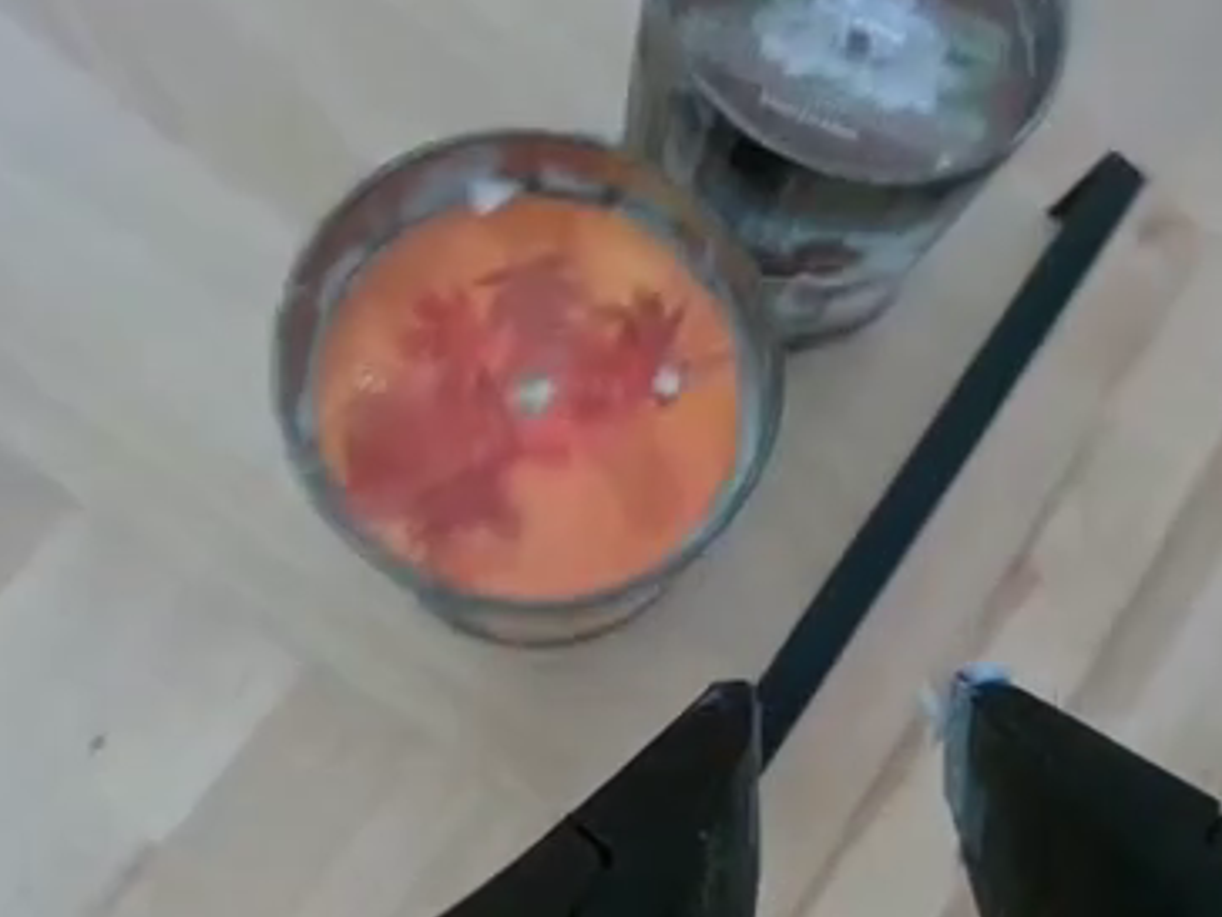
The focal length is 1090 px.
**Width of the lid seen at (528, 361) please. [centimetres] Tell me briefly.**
Something like 7.0 centimetres.

